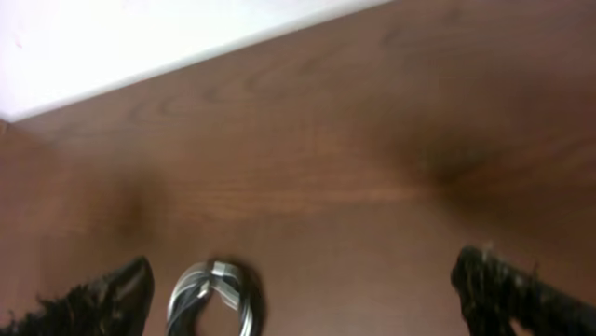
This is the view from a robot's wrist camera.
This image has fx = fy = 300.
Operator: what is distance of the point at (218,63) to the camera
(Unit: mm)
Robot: 579 millimetres
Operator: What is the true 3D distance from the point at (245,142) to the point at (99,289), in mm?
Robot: 408 millimetres
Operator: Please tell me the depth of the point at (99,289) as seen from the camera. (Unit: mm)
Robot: 71 millimetres
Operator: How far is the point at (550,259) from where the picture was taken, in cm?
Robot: 27.6 centimetres
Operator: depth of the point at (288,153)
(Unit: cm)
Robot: 43.3 centimetres
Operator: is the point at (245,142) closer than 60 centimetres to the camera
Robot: yes
